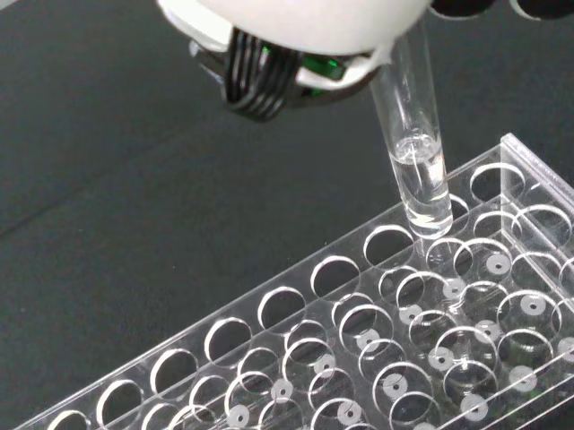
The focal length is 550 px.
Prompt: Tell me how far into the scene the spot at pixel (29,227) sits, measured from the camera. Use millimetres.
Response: Depth: 384 mm.

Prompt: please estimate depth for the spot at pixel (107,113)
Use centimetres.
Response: Maybe 43.0 cm.

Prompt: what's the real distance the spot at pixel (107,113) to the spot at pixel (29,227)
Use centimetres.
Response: 10.7 cm

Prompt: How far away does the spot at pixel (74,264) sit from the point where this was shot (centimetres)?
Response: I'd estimate 35.3 cm.

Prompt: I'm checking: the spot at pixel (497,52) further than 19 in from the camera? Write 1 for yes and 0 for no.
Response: 0

